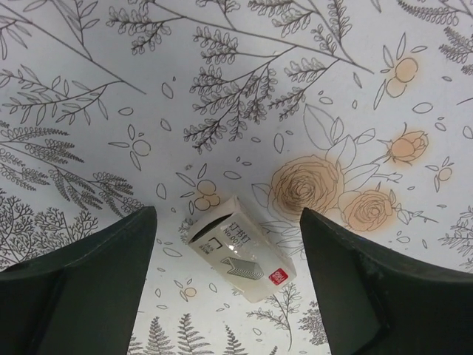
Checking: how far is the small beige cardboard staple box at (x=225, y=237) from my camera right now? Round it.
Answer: 14 cm.
